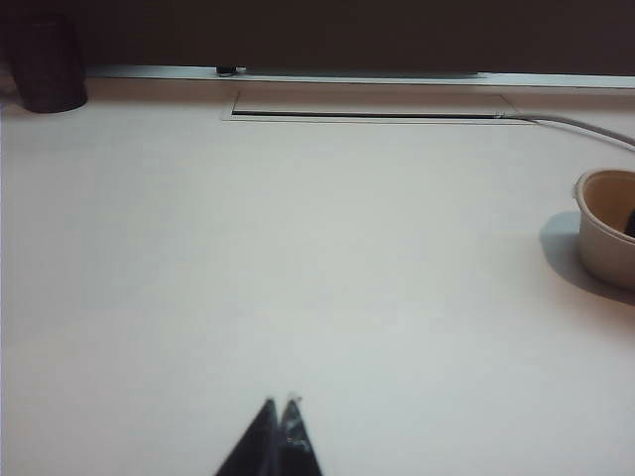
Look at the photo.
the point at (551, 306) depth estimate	30 centimetres.
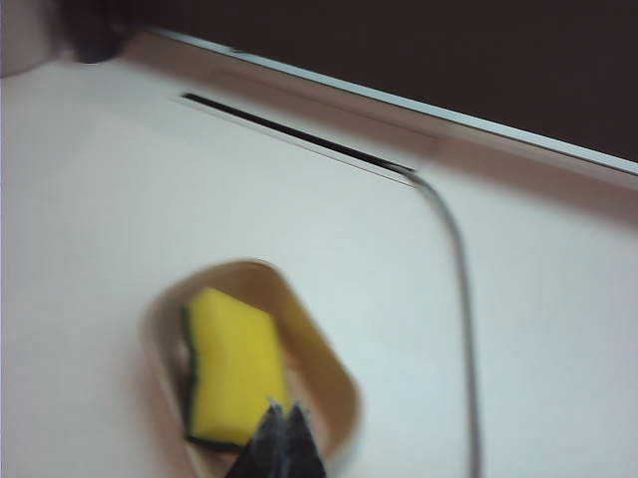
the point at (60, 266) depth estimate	45 centimetres.
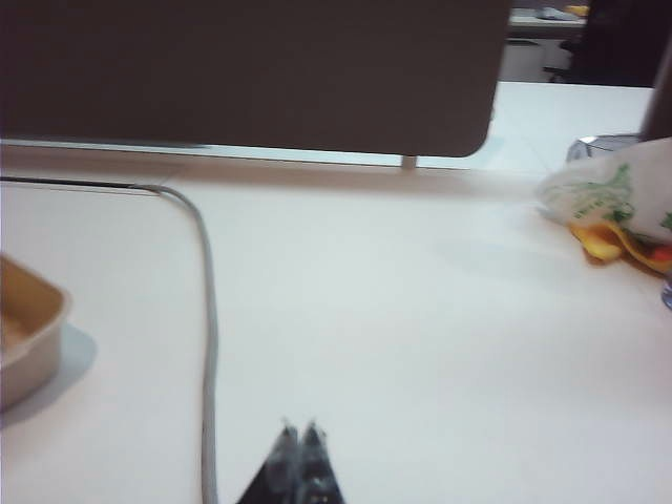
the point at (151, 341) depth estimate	35 centimetres.
